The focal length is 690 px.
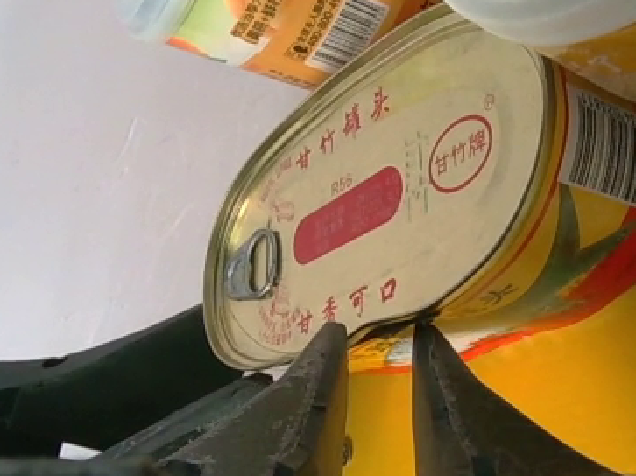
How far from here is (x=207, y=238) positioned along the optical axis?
27.05 inches

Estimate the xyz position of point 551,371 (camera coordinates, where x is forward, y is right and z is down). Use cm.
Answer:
(15.8, 5.5, 3.2)

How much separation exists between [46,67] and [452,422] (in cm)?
58.2

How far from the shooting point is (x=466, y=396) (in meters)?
0.098

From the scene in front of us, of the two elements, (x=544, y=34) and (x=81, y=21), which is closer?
(x=544, y=34)

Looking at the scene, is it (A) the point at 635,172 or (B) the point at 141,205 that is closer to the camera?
(A) the point at 635,172

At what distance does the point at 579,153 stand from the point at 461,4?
1.62 inches

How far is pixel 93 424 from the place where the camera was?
0.262 m

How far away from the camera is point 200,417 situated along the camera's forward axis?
0.190 metres

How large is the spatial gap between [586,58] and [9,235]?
598mm

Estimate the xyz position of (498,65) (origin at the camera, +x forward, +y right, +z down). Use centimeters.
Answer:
(13.2, 3.5, -3.4)

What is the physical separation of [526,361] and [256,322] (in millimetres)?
77

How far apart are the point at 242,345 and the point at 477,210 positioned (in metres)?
0.099

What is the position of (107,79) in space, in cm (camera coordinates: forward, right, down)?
(61.5, -18.0, -13.7)

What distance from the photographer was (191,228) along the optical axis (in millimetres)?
679

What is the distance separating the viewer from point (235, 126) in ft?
2.215

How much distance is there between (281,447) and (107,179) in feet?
1.922

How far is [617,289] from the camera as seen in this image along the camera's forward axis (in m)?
0.139

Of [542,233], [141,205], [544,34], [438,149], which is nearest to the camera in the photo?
[544,34]

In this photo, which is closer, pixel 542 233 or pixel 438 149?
pixel 542 233

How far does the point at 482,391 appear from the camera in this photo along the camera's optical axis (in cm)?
10.0

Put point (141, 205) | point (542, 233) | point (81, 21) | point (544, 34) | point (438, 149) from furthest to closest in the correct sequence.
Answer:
1. point (141, 205)
2. point (81, 21)
3. point (438, 149)
4. point (542, 233)
5. point (544, 34)

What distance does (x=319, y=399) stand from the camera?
0.323 ft
